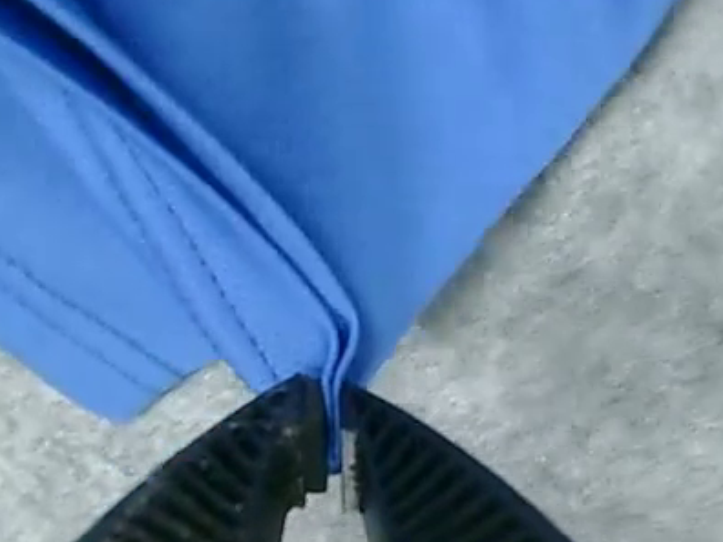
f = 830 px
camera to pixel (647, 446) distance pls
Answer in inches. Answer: approximately 6.3 inches
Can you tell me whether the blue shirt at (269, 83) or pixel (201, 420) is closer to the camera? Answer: the blue shirt at (269, 83)
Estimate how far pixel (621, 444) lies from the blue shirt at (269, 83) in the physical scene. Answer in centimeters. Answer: approximately 9.5 centimeters
